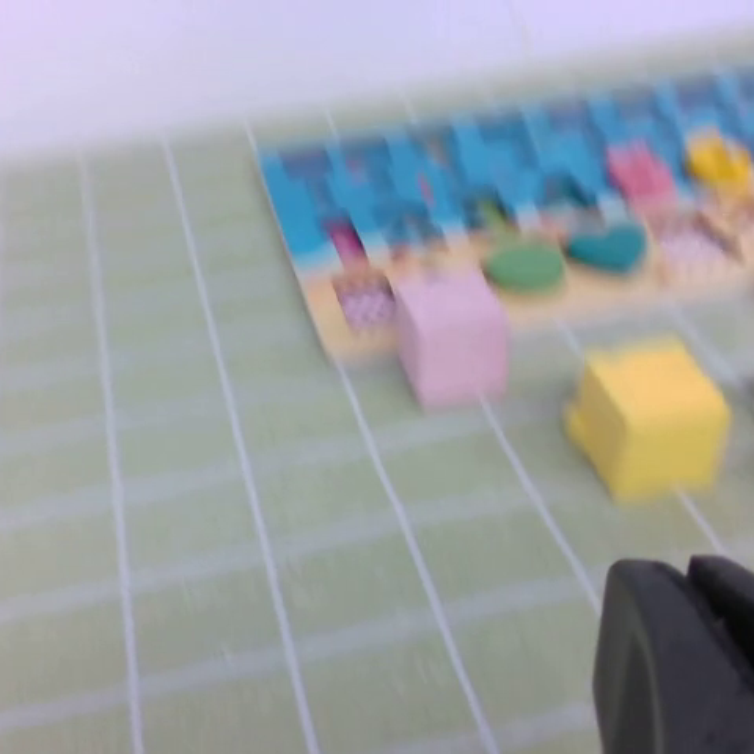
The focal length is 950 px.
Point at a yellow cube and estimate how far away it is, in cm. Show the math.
Position in the image: (647, 417)
Endpoints: (569, 433), (728, 406)
Size in pixels = √((728 − 569)² + (433 − 406)²) = 161 px
Actual size ≈ 5.6 cm
Depth = focal length × actual size / size in pixels = 950 × 5.6 / 161 = 33.0 cm
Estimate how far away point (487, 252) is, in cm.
43.3
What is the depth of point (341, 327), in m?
0.400
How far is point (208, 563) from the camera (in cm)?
31.5
